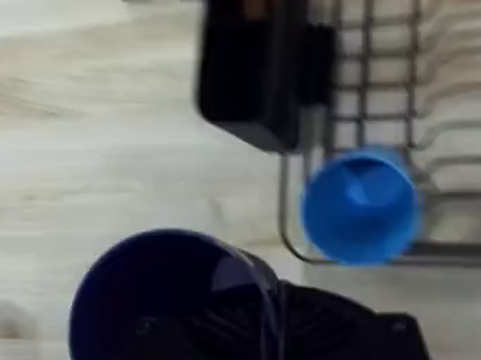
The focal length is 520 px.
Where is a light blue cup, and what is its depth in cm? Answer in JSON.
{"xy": [361, 196], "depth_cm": 43.6}
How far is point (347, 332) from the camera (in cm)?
15.4
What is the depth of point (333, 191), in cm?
41.3
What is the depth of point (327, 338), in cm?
15.4
